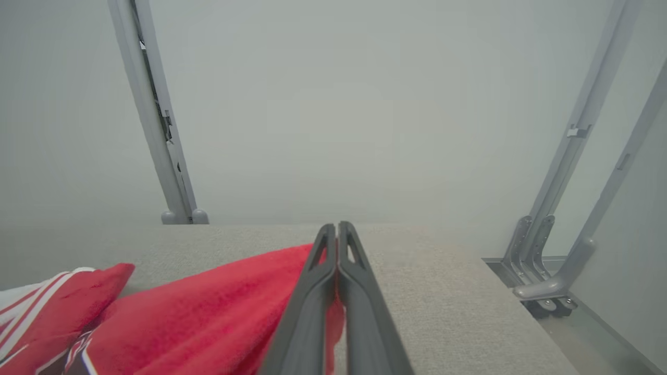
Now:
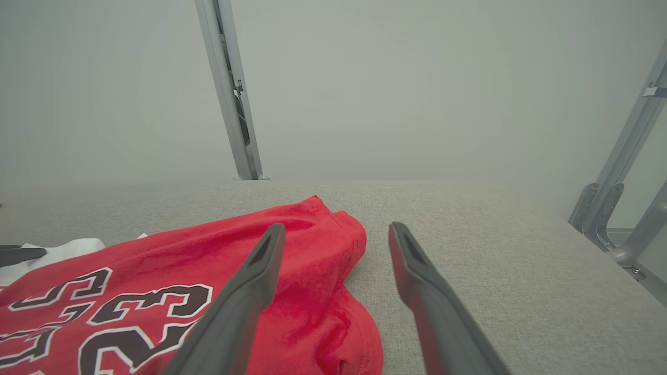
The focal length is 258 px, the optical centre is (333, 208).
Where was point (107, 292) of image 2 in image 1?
out of view
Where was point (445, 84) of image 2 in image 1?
[383, 122]
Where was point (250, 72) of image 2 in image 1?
[178, 101]
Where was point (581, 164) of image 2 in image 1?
[514, 199]
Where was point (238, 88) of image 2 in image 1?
[166, 119]
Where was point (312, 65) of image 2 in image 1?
[246, 98]
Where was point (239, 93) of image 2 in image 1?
[168, 125]
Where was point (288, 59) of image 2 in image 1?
[220, 90]
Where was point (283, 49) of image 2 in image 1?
[215, 80]
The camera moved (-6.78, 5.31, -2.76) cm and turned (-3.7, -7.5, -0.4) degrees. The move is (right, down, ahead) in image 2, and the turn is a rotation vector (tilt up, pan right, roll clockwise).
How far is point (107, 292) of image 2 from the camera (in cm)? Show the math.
Match in image 1: out of view, so can't triangulate
Depth by eye ≈ 20.0 cm
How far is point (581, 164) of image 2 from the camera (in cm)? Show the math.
Match in image 1: (514, 199)
Lens distortion: too large to triangulate
Depth by eye ≈ 68.0 cm
